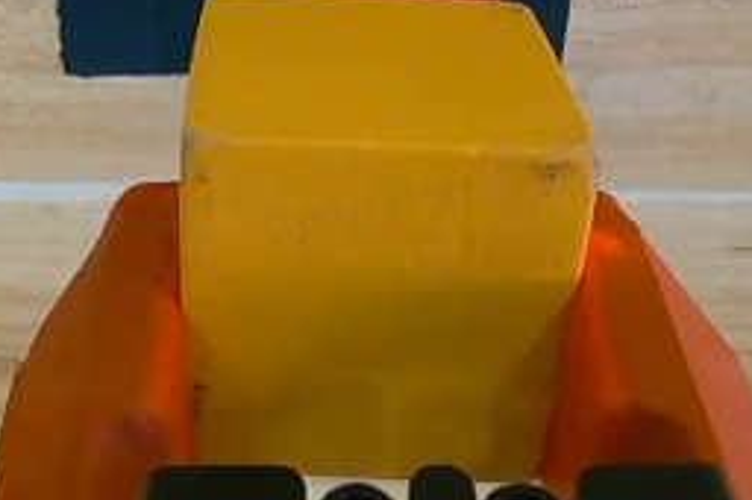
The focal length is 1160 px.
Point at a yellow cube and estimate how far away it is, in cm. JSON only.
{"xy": [386, 148], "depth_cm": 11.0}
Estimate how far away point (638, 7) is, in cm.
22.6
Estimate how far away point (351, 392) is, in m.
0.12
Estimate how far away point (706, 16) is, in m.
0.23
